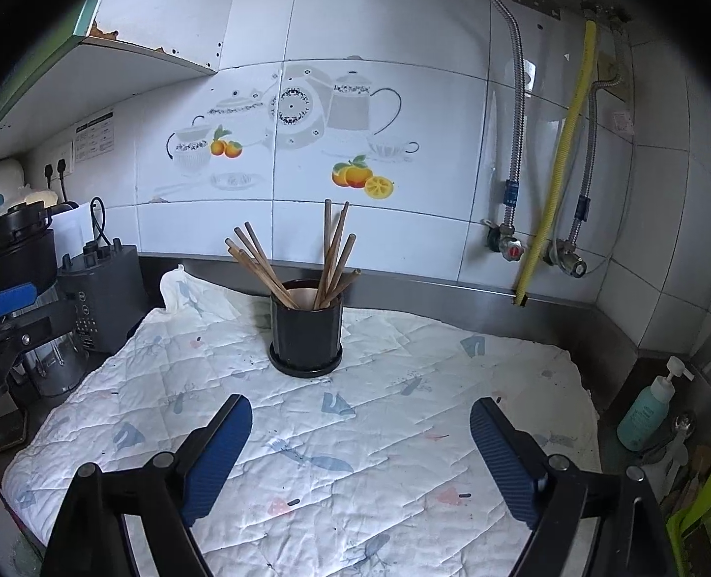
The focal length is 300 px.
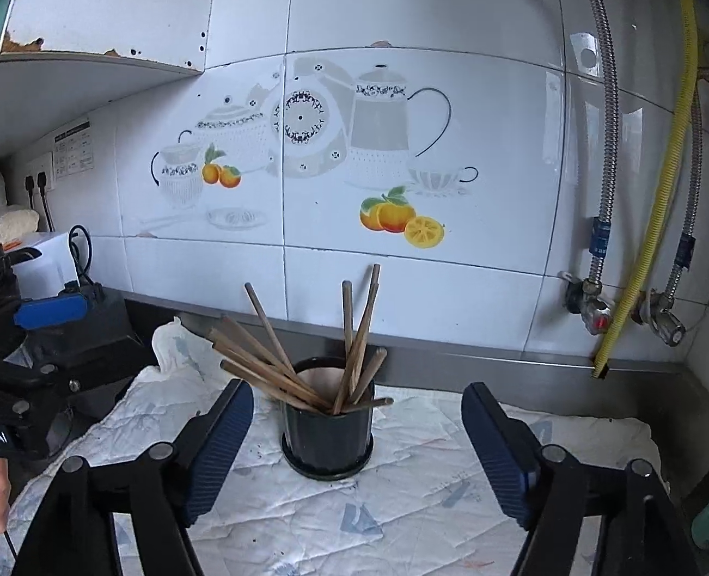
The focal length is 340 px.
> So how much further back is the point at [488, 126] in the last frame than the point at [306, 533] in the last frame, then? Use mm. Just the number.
42
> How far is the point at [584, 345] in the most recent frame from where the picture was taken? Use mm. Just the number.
381
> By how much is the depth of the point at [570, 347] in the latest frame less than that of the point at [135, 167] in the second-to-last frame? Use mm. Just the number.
85
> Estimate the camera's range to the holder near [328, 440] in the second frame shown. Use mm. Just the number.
319
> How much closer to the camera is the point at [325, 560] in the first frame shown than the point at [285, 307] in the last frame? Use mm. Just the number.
279
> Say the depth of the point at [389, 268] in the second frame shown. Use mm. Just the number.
408
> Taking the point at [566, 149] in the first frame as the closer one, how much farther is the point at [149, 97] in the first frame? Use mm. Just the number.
72
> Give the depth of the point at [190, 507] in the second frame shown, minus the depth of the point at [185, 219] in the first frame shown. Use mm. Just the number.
-451
